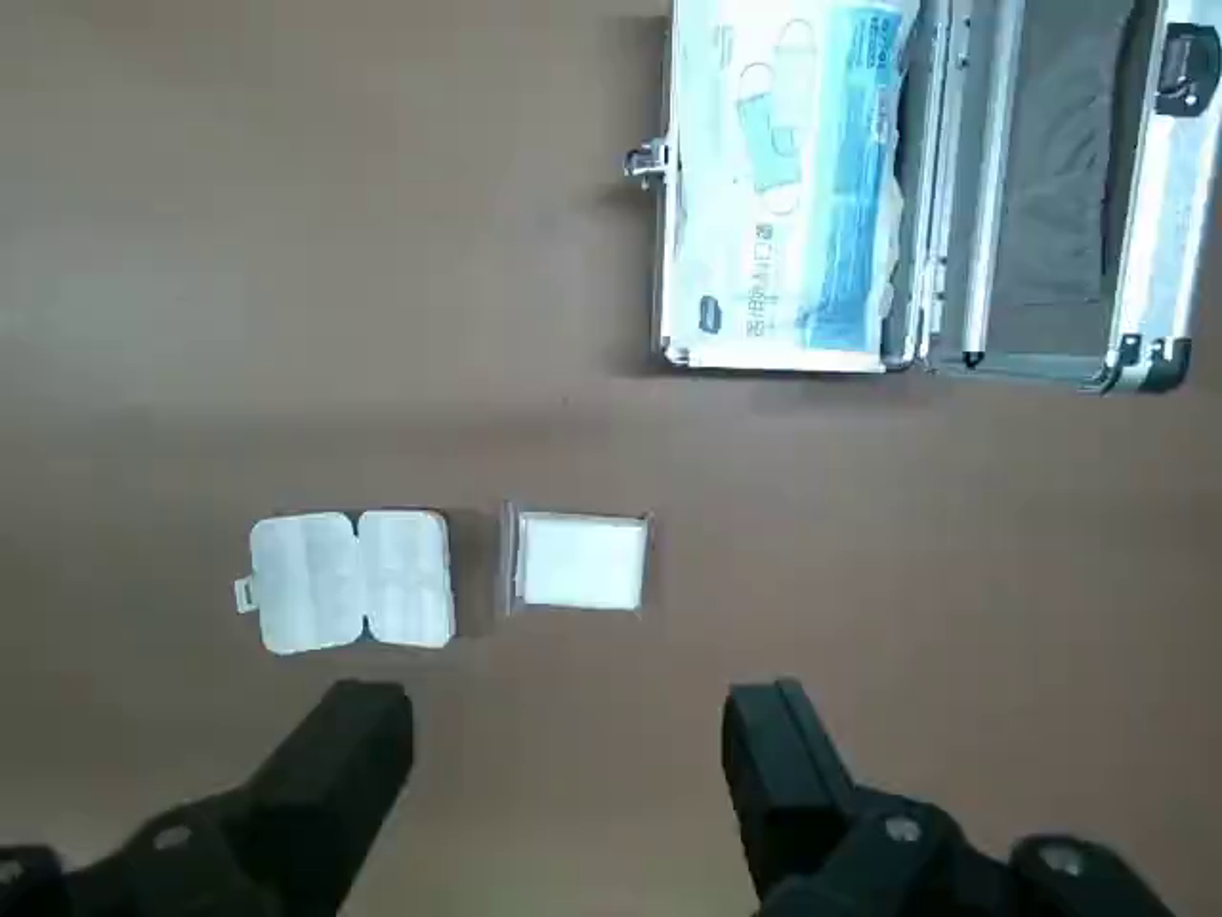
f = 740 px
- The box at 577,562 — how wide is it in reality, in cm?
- 7.5 cm
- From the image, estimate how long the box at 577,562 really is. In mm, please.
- 119 mm
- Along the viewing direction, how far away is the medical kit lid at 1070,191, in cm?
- 36.3 cm
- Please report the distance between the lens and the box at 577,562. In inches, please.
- 22.8 in
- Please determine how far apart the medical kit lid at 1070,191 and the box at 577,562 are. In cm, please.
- 39.5 cm
